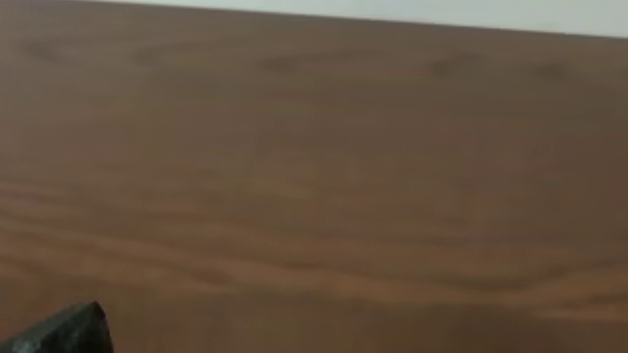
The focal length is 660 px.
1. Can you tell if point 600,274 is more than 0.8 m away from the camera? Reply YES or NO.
NO
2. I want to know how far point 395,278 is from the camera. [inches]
around 13.4 in
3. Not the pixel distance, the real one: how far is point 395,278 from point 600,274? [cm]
around 10.8 cm
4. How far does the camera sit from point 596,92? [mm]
around 485 mm
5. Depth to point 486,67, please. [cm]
around 52.1 cm
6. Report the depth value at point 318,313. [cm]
around 32.6 cm
